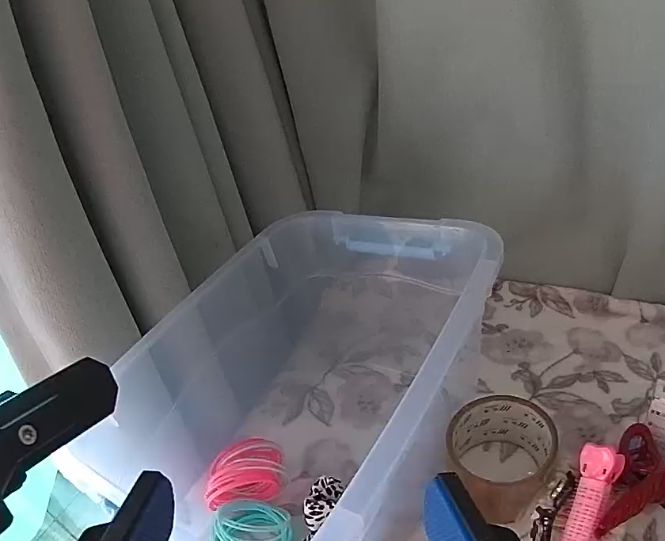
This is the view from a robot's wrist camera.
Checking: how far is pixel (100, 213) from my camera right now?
33.4 cm
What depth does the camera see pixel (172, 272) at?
38.9 cm
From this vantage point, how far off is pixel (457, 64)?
40.6 cm
